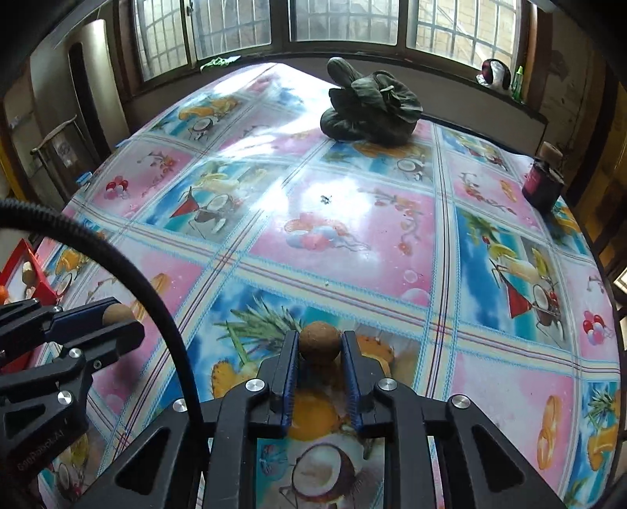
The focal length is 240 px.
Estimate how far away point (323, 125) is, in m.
0.281
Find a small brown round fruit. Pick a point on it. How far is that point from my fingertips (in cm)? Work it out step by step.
Where the fingertips would meet: at (317, 345), depth ≈ 12.9 cm
Small brown round fruit: at (318, 342), depth ≈ 11.1 cm
Forward = object depth - fingertip depth = 11.1 - 12.9 = -1.8 cm
Right of the fingertips ≈ 0.0 cm
Down from the fingertips ≈ -0.7 cm
Distance = sqrt(forward^2 + right^2 + down^2) = sqrt((-1.8)^2 + 0.0^2 + (-0.7)^2) = 1.9 cm
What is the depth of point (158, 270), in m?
0.160
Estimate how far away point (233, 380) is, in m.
0.116
